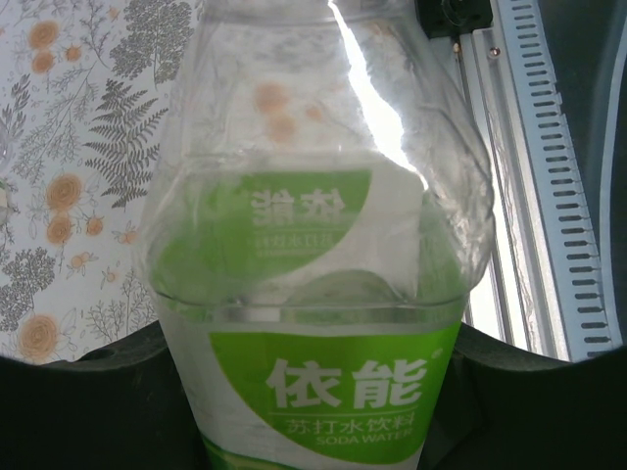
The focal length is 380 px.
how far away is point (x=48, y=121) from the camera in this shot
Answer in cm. 42.6 centimeters
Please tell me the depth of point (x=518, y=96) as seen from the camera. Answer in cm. 35.9 centimeters
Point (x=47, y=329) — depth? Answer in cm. 36.4 centimeters
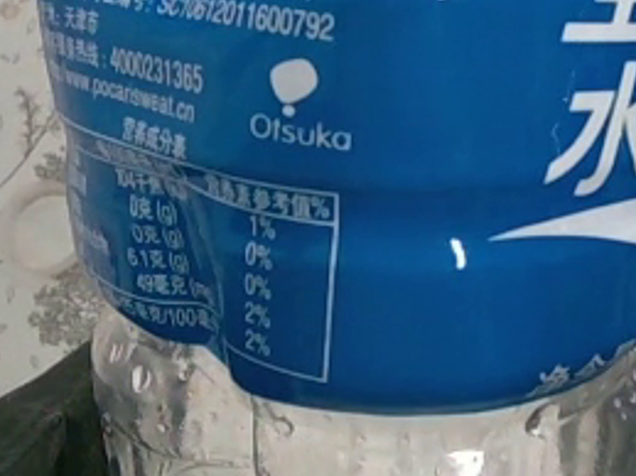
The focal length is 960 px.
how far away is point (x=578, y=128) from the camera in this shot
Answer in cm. 6.8 centimeters
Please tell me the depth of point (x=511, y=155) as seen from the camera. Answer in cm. 6.7 centimeters
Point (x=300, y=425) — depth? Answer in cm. 7.7 centimeters
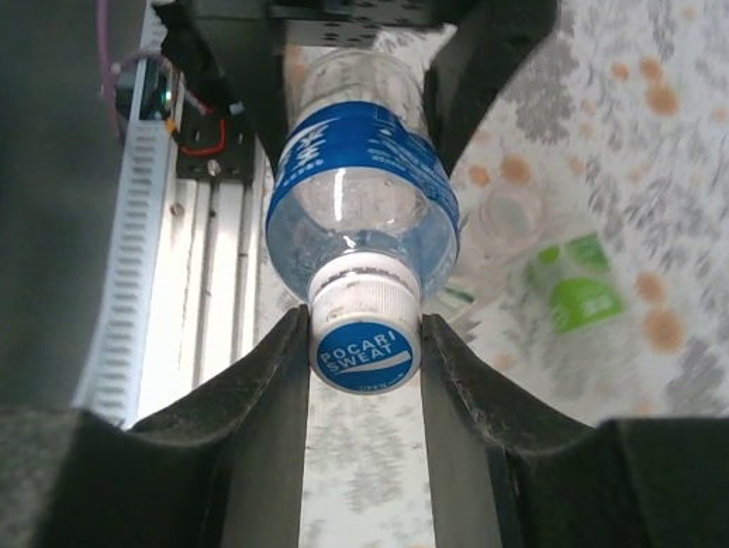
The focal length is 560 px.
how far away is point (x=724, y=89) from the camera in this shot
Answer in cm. 61.2 centimeters
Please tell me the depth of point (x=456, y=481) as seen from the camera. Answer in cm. 9.3 centimeters
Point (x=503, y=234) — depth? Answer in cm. 32.1 centimeters
